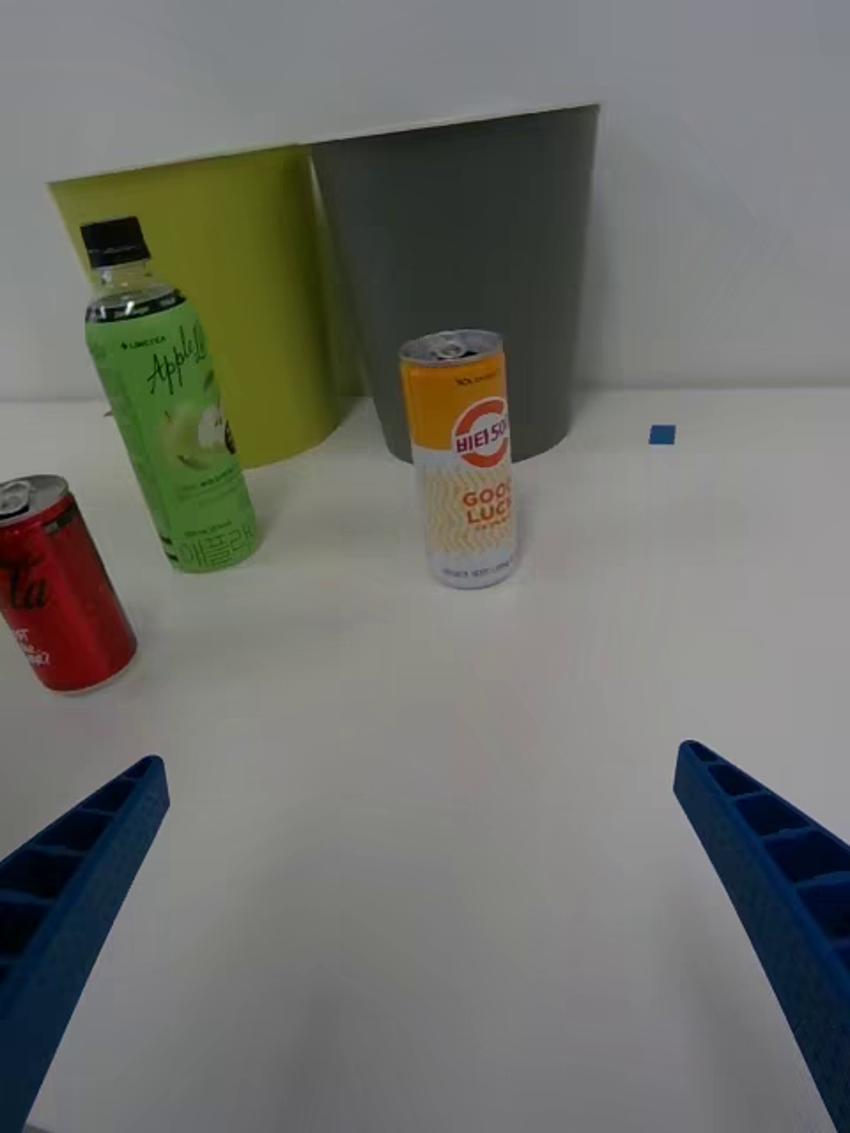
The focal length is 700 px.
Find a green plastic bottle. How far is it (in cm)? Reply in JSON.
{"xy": [172, 423], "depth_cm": 39.6}
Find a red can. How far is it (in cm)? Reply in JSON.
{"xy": [59, 583], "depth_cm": 33.1}
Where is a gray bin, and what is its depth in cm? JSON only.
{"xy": [479, 232], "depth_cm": 43.0}
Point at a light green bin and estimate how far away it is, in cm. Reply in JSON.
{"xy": [229, 268], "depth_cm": 49.5}
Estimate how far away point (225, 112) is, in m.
0.593
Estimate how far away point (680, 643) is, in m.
0.342
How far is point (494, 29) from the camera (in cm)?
51.0
